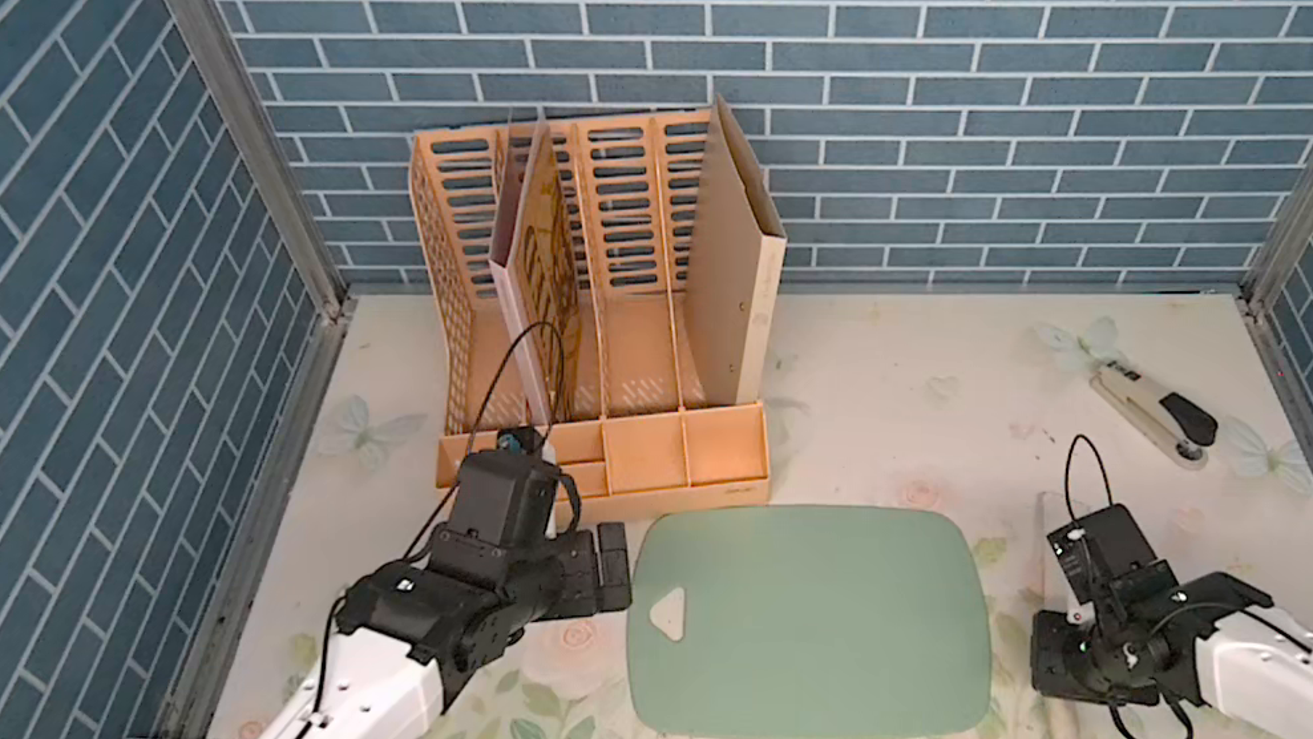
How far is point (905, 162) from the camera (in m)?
1.126
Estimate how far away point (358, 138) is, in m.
1.091
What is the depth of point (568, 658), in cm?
92.6
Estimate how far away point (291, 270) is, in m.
1.200
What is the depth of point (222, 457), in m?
1.029
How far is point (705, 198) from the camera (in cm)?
107.3
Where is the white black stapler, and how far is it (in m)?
(1168, 422), 1.074 m
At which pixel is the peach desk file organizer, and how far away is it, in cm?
(609, 295), 120.6 cm
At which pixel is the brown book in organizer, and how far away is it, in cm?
(532, 245), 90.1 cm
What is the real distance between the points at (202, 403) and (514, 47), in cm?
48.4
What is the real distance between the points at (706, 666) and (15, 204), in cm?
67.8
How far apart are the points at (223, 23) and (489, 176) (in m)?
0.318
